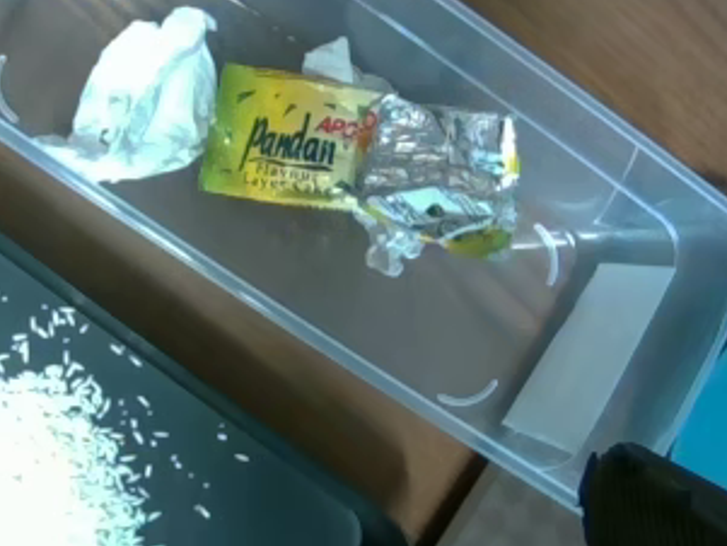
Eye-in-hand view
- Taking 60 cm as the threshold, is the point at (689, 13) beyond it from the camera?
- no
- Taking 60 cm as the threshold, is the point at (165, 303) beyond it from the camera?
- no
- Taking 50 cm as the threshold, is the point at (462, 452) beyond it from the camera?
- no
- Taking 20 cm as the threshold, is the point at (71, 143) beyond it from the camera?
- yes
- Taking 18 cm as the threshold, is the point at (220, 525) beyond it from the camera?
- yes
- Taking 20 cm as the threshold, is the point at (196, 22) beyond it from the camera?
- yes
